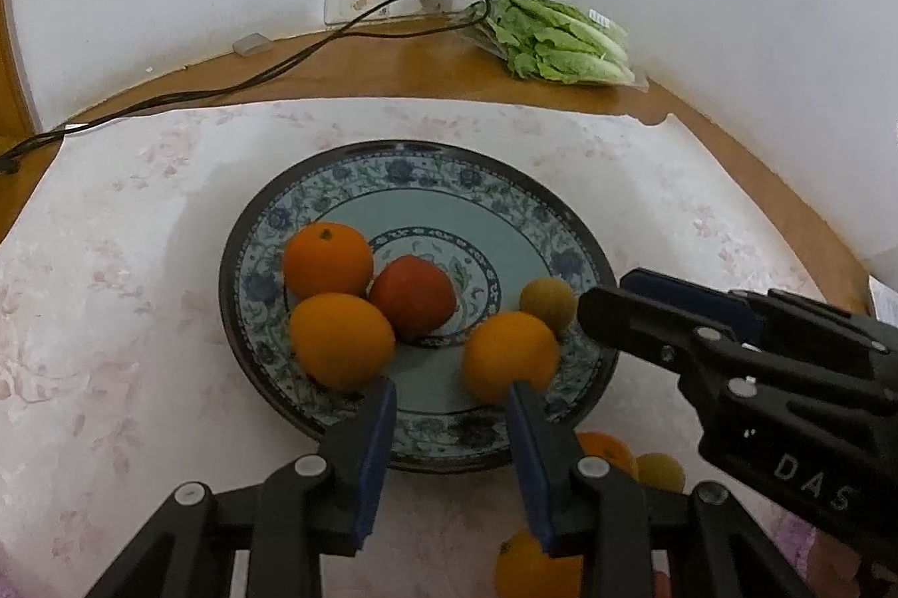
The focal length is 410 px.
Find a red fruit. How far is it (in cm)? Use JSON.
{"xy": [411, 290], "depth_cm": 14.4}
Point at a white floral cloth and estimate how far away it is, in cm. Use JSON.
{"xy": [104, 389], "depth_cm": 11.8}
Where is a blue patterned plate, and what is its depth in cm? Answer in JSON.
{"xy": [451, 206], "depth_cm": 21.5}
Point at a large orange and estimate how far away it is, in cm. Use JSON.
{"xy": [326, 258], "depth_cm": 14.3}
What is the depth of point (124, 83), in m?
0.258
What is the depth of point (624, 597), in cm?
4.4
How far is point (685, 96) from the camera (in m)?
0.506
